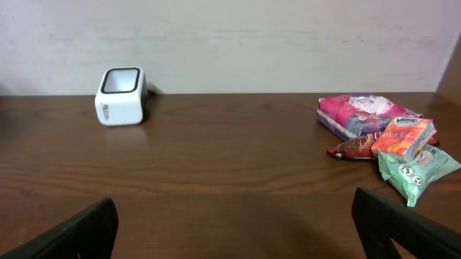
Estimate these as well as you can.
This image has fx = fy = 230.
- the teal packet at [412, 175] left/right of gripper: right
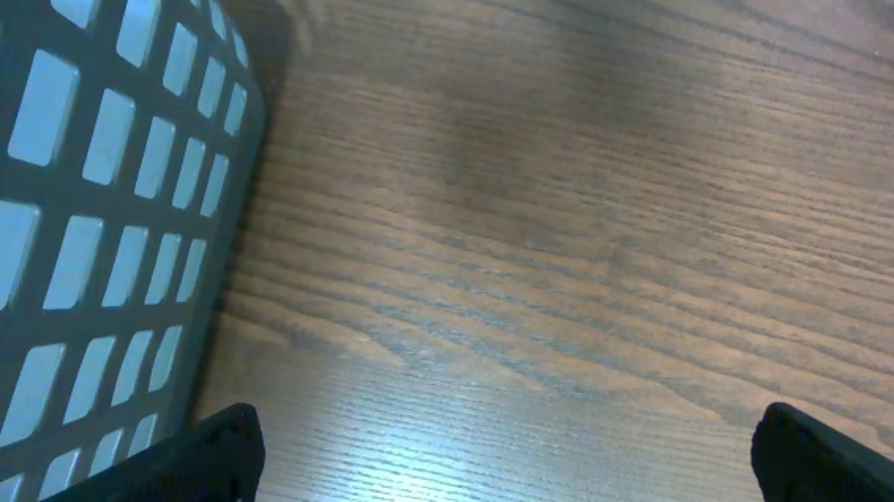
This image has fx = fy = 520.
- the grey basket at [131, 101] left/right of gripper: left
